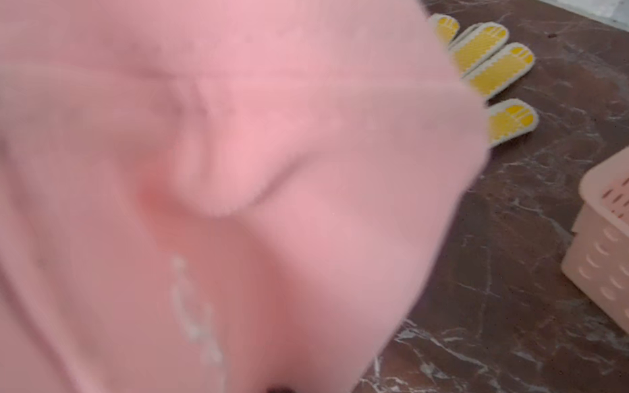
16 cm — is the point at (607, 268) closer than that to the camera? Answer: No.
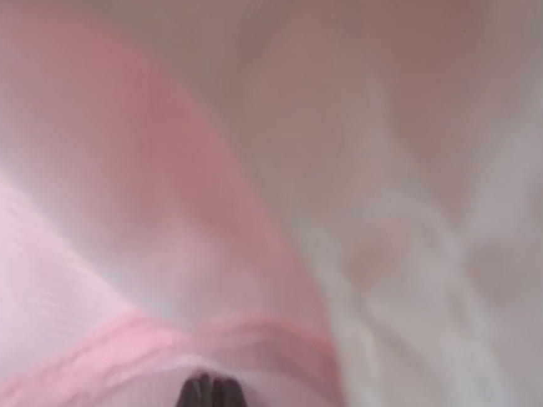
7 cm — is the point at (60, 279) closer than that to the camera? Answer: No.
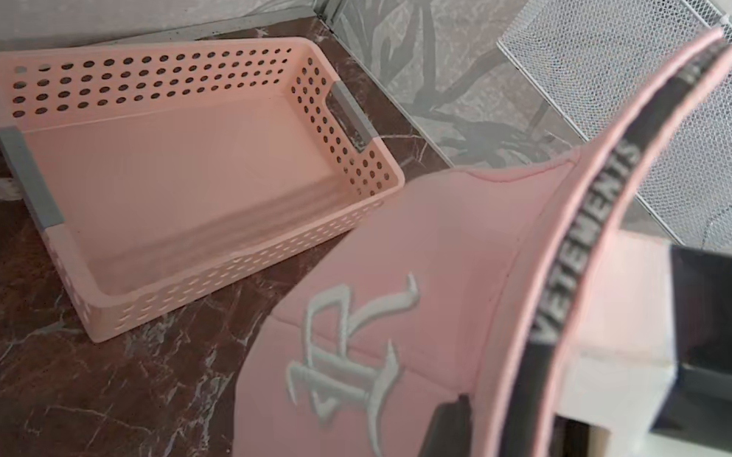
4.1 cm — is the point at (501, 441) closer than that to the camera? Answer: No.
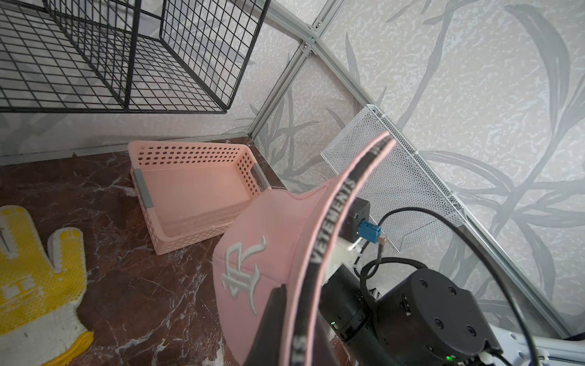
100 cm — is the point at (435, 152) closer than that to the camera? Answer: Yes.
